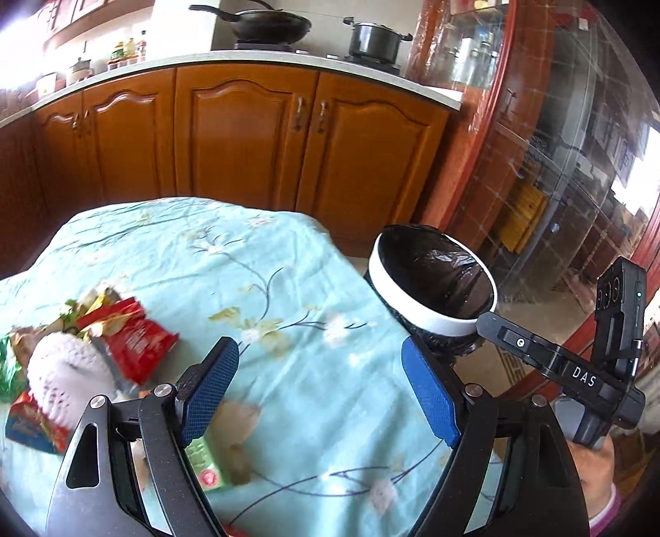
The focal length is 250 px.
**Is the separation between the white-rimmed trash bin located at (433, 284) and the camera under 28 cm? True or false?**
false

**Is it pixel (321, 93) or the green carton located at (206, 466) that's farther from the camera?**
It's pixel (321, 93).

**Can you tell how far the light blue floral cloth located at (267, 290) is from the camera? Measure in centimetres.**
Its depth is about 28.5 cm.

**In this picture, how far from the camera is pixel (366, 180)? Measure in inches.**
Roughly 33.1 in.

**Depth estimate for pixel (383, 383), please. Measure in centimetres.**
Maybe 22.0 cm.

